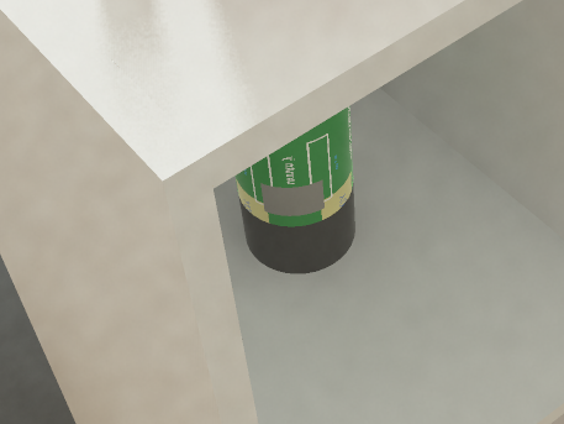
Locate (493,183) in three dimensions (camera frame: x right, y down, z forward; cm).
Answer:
(11.6, -1.6, 63.2)

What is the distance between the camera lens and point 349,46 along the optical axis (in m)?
0.28

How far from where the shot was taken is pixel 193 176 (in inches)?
10.50

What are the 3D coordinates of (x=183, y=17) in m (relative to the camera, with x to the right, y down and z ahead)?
(-0.026, -0.050, 0.297)

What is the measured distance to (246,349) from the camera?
57.6 cm

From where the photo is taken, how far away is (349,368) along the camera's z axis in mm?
564

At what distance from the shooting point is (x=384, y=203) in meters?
0.63

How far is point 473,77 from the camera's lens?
0.59 metres

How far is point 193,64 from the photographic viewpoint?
28.5cm

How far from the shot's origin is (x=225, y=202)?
63.9 cm

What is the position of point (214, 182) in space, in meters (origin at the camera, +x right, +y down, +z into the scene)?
(-0.016, -0.007, 0.274)

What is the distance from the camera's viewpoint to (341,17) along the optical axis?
0.29 meters
